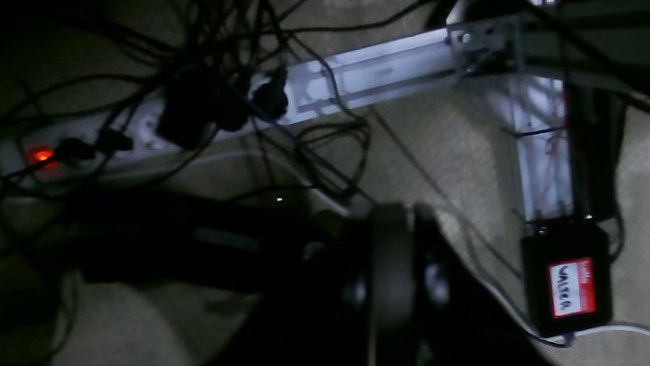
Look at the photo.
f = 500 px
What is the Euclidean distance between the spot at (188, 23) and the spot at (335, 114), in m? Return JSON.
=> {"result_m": 0.184}
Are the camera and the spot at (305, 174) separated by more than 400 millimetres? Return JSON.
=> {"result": true}
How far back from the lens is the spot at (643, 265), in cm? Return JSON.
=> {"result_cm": 68.1}
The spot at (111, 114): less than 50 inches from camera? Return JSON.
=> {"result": true}
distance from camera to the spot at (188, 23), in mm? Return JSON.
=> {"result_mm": 585}
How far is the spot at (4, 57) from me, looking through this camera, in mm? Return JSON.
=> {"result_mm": 601}
